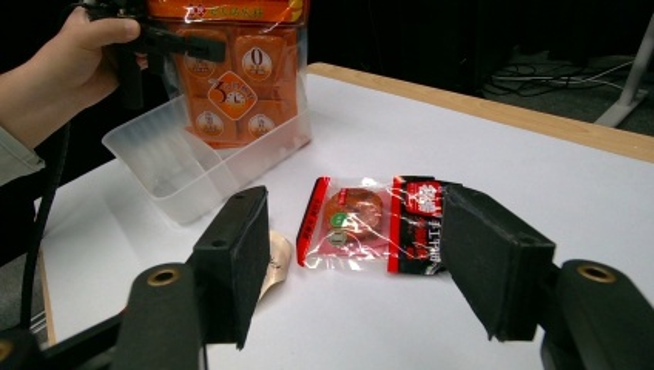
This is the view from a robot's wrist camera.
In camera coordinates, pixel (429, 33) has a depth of 155.5 cm.
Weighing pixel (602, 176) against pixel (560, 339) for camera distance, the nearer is pixel (560, 339).
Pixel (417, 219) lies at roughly 30.9 cm from the camera.
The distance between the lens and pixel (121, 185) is 49.0 cm.
